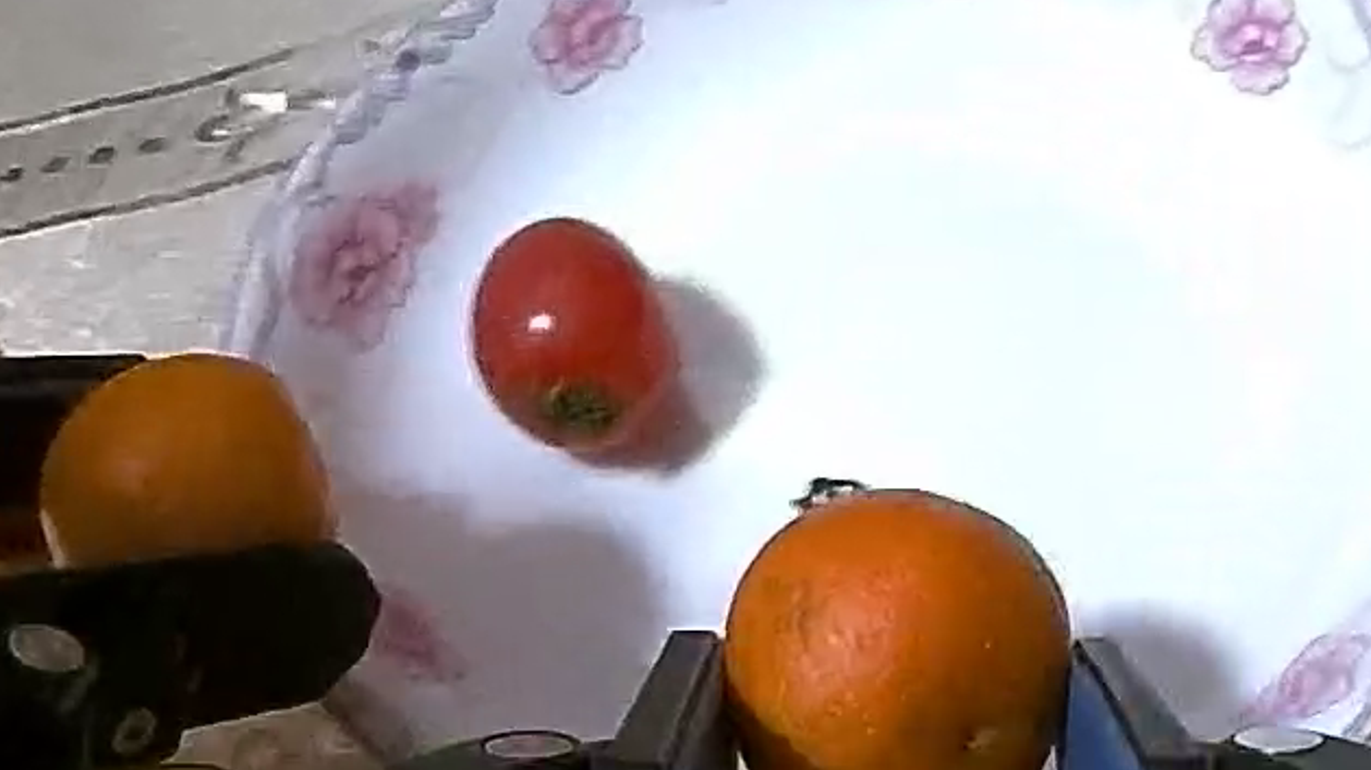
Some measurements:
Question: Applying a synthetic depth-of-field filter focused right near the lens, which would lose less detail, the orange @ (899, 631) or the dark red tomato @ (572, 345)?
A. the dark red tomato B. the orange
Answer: B.

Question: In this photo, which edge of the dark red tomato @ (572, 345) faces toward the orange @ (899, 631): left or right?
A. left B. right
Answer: B.

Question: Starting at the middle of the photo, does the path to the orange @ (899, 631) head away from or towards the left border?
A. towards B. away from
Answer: B.

